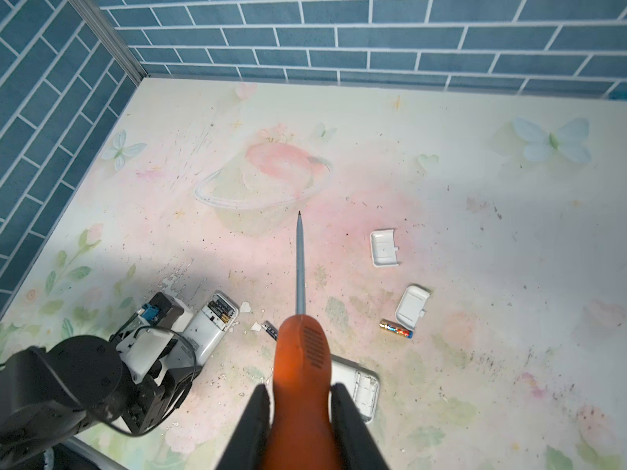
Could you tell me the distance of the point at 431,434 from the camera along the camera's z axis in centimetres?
32.6

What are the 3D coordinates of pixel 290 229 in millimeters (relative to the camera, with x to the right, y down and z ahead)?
(-42, -7, 460)

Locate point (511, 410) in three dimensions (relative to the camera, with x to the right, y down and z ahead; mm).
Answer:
(237, 199, 327)

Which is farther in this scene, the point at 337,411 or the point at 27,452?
the point at 27,452

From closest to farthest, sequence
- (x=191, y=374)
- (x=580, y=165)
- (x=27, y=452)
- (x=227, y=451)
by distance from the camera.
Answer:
1. (x=227, y=451)
2. (x=27, y=452)
3. (x=191, y=374)
4. (x=580, y=165)

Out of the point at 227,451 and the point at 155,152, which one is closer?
the point at 227,451

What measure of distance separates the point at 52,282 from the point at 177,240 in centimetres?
27.2

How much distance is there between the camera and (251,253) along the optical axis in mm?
452

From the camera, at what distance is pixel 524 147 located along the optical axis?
460 millimetres

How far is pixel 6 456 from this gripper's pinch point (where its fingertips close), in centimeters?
26.8

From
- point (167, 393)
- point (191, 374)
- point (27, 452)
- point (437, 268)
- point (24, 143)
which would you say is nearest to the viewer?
point (27, 452)

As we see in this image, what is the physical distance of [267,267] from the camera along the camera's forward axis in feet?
1.440

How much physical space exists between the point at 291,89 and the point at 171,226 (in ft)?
1.233

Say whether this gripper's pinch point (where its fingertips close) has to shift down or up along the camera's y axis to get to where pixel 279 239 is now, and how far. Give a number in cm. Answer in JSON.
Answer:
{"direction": "up", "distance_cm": 4.6}

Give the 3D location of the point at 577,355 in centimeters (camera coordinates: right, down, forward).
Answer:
(32.2, 13.9, 34.1)

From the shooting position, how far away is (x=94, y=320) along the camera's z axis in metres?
0.445

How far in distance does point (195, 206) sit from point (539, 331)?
0.569 metres

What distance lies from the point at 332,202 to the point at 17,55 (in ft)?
2.204

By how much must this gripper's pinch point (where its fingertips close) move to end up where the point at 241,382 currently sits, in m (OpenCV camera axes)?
(-0.099, 0.150, 0.283)

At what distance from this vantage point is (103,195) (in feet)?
1.828

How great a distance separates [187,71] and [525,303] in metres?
0.849

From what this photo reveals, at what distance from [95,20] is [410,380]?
93.8 cm

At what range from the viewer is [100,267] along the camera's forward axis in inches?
19.16

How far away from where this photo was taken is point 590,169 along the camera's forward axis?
1.417 feet

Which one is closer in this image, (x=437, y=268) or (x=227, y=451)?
(x=227, y=451)

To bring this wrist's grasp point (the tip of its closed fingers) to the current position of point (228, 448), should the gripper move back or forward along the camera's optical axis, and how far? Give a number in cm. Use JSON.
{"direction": "back", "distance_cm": 2.9}

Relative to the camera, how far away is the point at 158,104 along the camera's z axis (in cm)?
64.3
